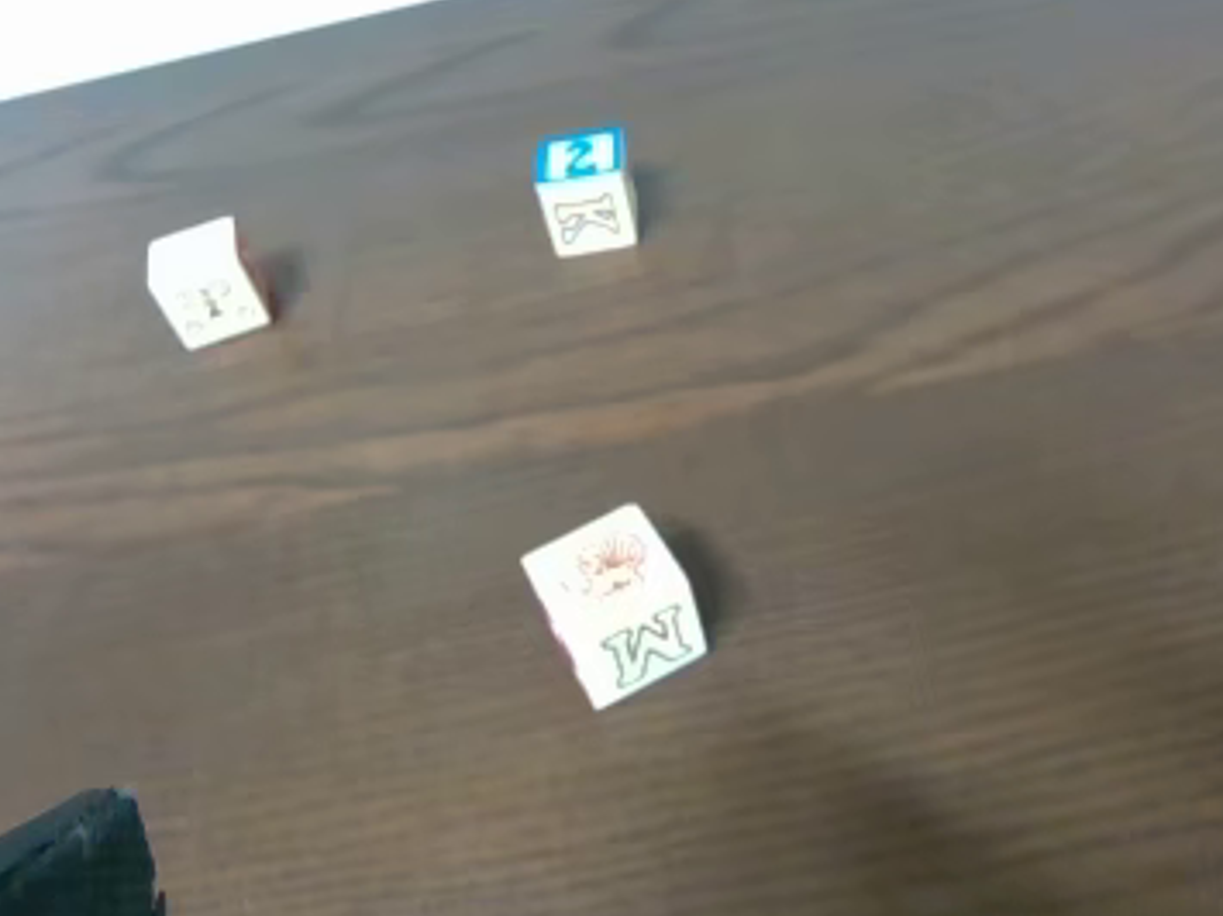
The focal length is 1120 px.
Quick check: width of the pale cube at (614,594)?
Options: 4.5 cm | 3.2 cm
3.2 cm
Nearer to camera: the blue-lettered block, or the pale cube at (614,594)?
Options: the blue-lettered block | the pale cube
the pale cube
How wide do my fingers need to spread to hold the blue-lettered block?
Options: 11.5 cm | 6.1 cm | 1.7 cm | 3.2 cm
3.2 cm
